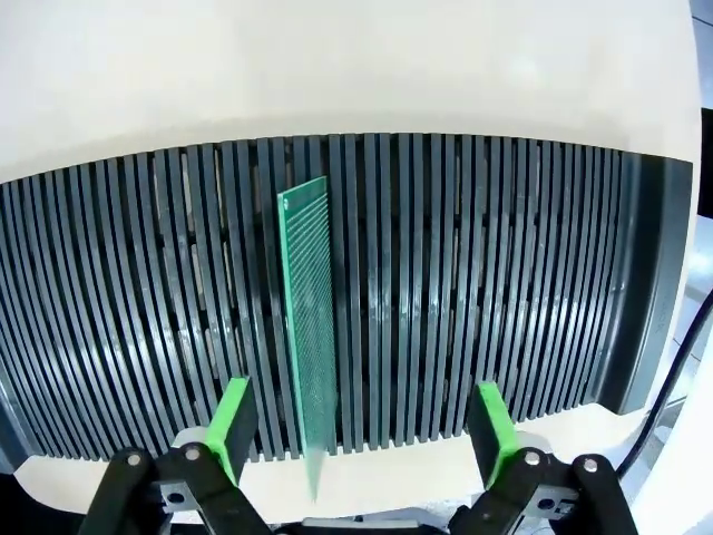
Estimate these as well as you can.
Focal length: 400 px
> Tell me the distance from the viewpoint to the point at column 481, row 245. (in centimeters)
roughly 19.9 centimeters
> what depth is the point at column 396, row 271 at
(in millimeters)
roughly 198 millimeters
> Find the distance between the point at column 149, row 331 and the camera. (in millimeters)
roughly 186 millimeters
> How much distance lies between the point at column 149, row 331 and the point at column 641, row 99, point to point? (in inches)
roughly 13.5 inches
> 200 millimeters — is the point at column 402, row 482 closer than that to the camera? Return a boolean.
false
